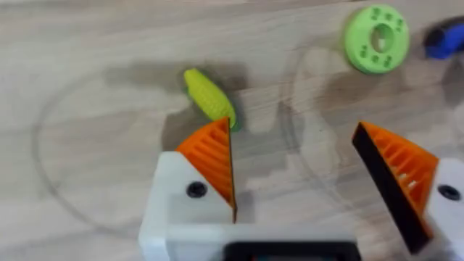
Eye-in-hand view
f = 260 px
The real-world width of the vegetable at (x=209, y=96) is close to 3 cm.
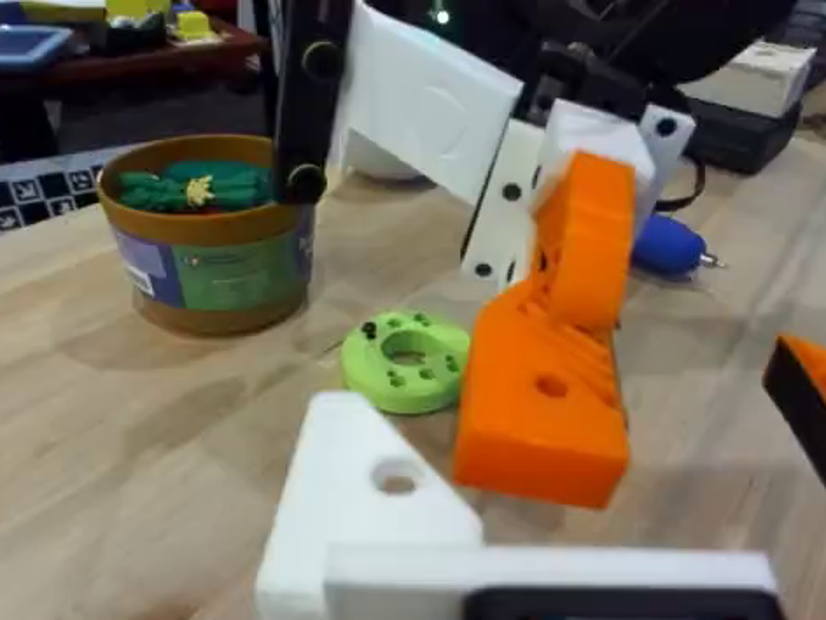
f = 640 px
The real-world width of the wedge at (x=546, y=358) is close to 4 cm.
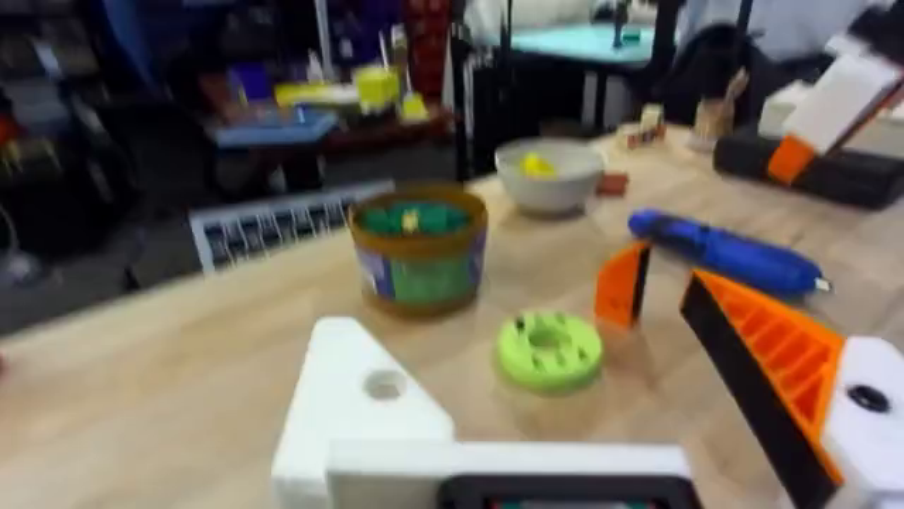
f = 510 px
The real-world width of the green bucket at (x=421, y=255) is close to 13 cm.
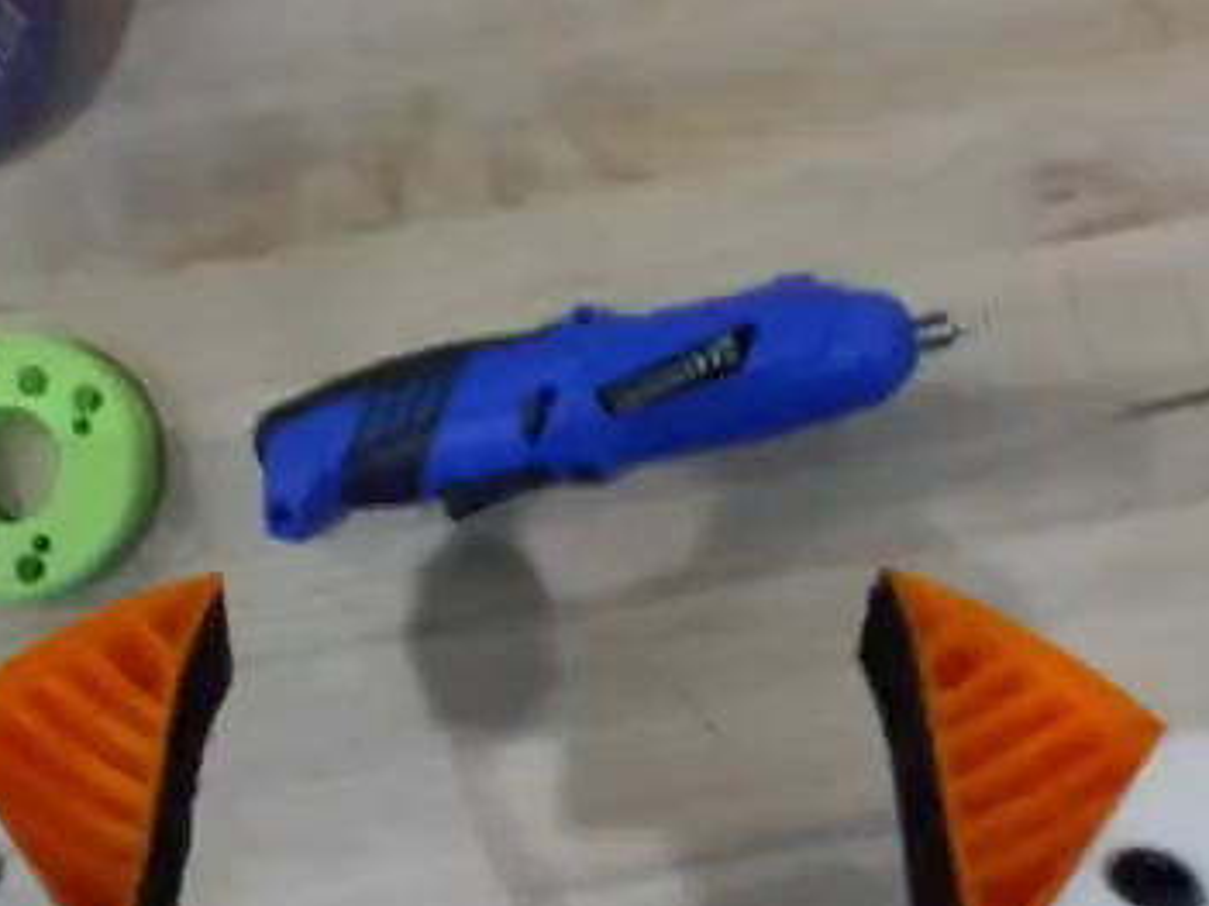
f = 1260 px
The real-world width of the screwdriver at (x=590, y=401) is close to 5 cm.
